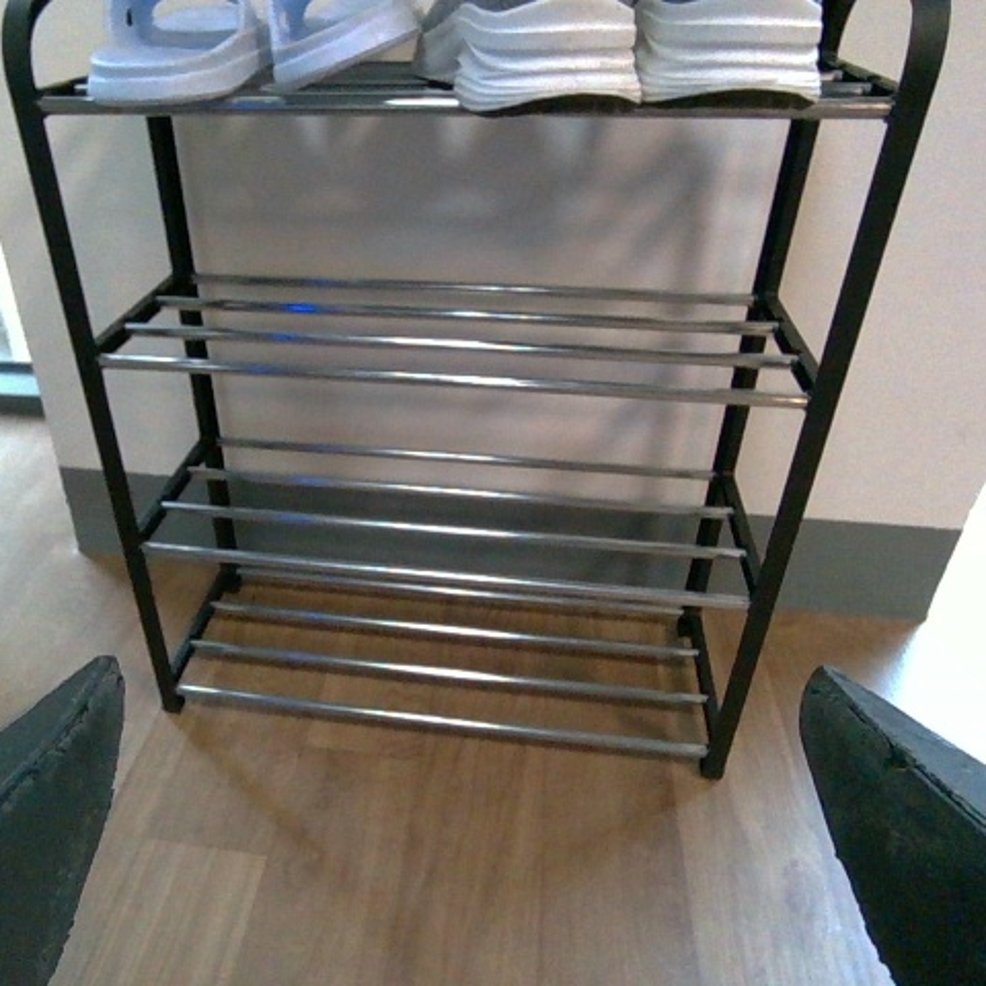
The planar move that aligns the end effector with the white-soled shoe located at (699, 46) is 5.5 in to the right and 2.5 in up.
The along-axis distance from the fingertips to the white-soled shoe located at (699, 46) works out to 15.1 in.
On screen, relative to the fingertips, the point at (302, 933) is lower.
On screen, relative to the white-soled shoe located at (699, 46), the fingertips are lower.
